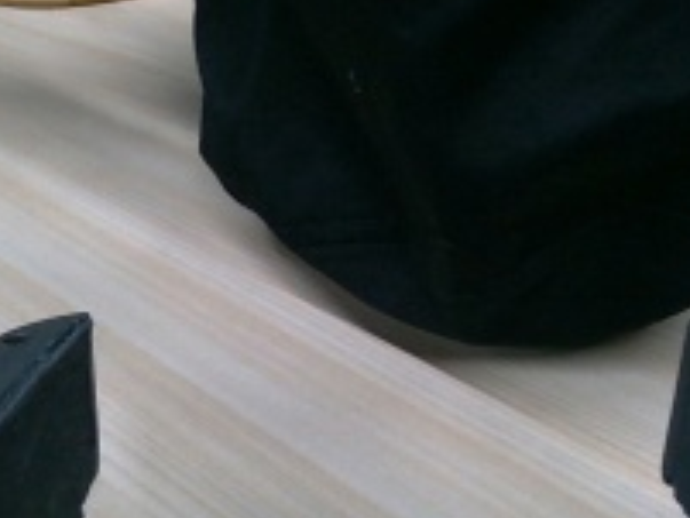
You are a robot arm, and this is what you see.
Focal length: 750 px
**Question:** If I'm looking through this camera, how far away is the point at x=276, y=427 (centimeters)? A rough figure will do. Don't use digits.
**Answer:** Seventeen centimetres

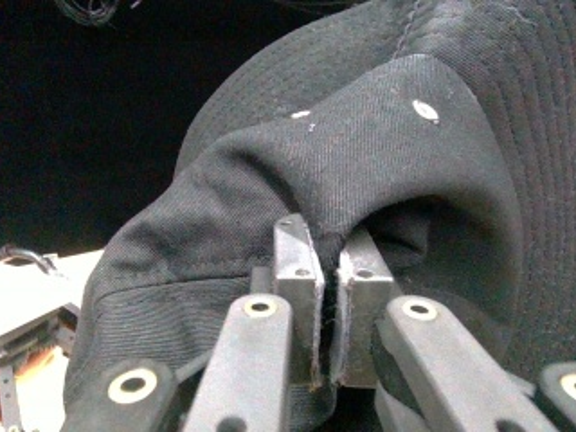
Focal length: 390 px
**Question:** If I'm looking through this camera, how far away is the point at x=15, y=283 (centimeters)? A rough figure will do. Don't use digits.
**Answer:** Twenty-six centimetres

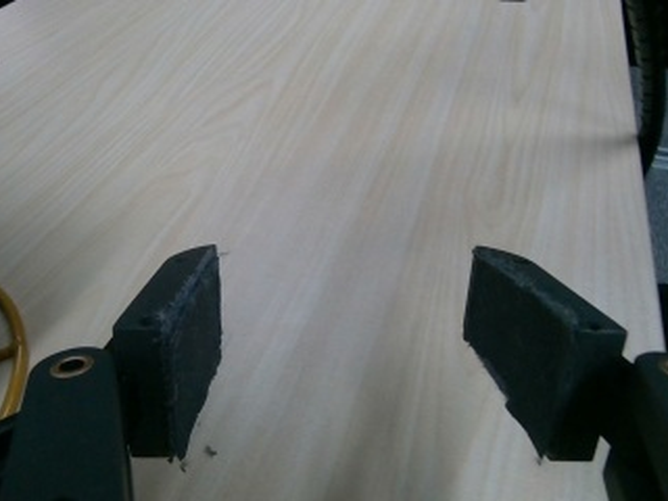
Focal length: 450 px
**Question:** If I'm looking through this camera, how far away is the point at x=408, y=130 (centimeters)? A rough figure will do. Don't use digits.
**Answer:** Twenty-nine centimetres

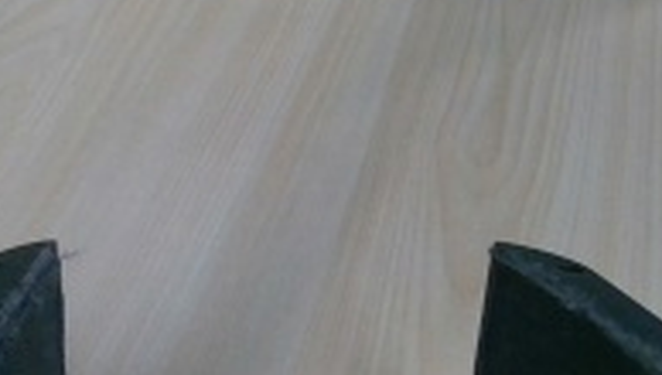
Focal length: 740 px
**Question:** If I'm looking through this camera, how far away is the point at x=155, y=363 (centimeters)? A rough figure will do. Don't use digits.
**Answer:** Eighteen centimetres

